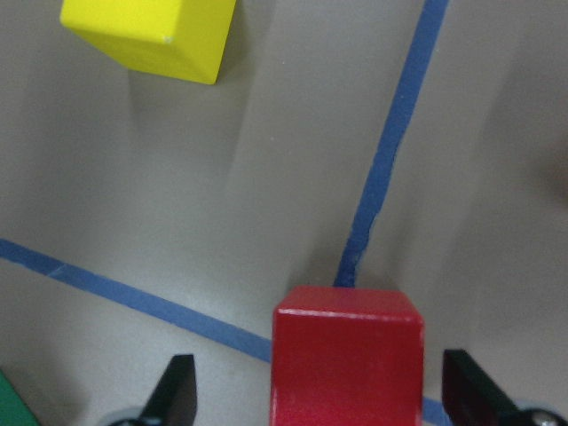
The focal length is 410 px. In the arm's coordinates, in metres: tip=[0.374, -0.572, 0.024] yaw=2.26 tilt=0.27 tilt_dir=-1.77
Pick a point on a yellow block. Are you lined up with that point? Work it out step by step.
Yellow block: pixel (174, 39)
Spot straight below the gripper: (316, 361)
Offset right in the picture ≈ -0.045 m
Offset up in the picture ≈ 0.121 m
Picture right, in the arm's axes = (cos(yaw), sin(yaw)) = (cos(2.26), sin(2.26)) = (-0.636, 0.772)
Picture up, in the arm's axes = (-sin(yaw), cos(yaw)) = (-0.772, -0.636)
Move = offset right × picture right + offset up × picture up = -0.045 × (-0.636, 0.772) + 0.121 × (-0.772, -0.636) = (-0.065, -0.112) m
Goal = tip + move = (0.374, -0.572) + (-0.065, -0.112) = (0.309, -0.684) m
Length of the move = √((-0.065)² + (-0.112)²) = 0.129 m
Lined up (within 0.02 m)? 0.129 ≥ 0.02, so no
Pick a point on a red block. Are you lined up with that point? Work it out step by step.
Red block: pixel (348, 345)
Spot straight below the gripper: (316, 361)
Offset right in the picture ≈ 0.014 m
Offset up in the picture ≈ 0.012 m
Picture right, in the arm's axes = (cos(yaw), sin(yaw)) = (cos(2.26), sin(2.26)) = (-0.636, 0.772)
Picture up, in the arm's axes = (-sin(yaw), cos(yaw)) = (-0.772, -0.636)
Move = offset right × picture right + offset up × picture up = 0.014 × (-0.636, 0.772) + 0.012 × (-0.772, -0.636) = (-0.018, 0.003) m
Goal = tip + move = (0.374, -0.572) + (-0.018, 0.003) = (0.356, -0.569) m
Length of the move = √((-0.018)² + 0.003²) = 0.018 m
Lined up (within 0.02 m)? 0.018 < 0.02, so yes
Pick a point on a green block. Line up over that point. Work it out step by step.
Green block: pixel (14, 413)
Spot straight below the gripper: (316, 361)
Offset right in the picture ≈ -0.153 m
Offset up in the picture ≈ -0.033 m
Picture right, in the arm's axes = (cos(yaw), sin(yaw)) = (cos(2.26), sin(2.26)) = (-0.636, 0.772)
Picture up, in the arm's axes = (-sin(yaw), cos(yaw)) = (-0.772, -0.636)
Move = offset right × picture right + offset up × picture up = -0.153 × (-0.636, 0.772) + (-0.033) × (-0.772, -0.636) = (0.123, -0.097) m
Goal = tip + move = (0.374, -0.572) + (0.123, -0.097) = (0.497, -0.669) m
Length of the move = √(0.123² + (-0.097)²) = 0.157 m
Lined up before the move (within 0.02 m)? 0.157 ≥ 0.02, so no
